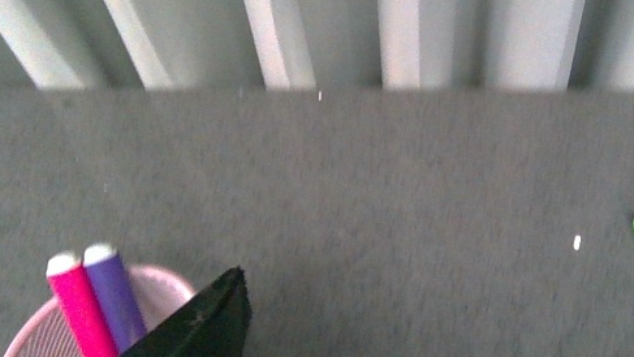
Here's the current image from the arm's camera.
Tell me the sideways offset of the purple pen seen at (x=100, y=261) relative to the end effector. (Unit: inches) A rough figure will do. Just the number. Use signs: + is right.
-6
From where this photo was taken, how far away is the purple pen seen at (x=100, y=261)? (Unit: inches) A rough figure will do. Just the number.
9
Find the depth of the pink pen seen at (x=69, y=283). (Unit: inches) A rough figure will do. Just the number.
9
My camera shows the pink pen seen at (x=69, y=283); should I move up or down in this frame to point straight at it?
down
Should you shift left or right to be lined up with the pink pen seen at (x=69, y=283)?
left
